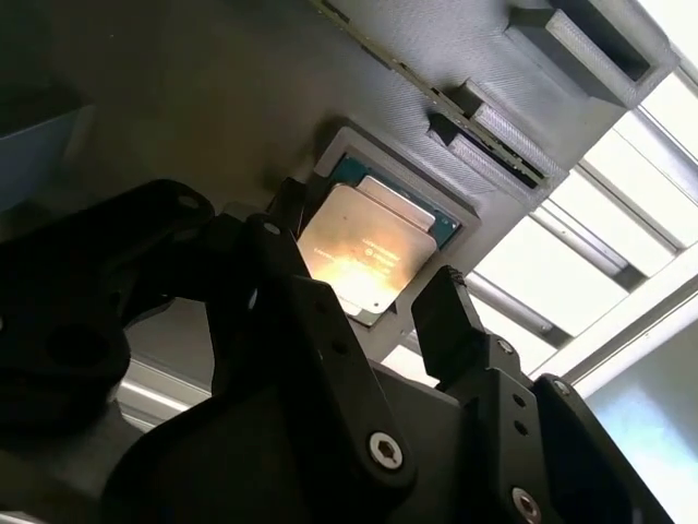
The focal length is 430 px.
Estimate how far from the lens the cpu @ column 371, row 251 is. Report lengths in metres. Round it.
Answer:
0.15 metres
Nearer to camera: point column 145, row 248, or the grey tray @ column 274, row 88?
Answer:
Point column 145, row 248
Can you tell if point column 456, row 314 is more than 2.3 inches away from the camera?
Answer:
Yep
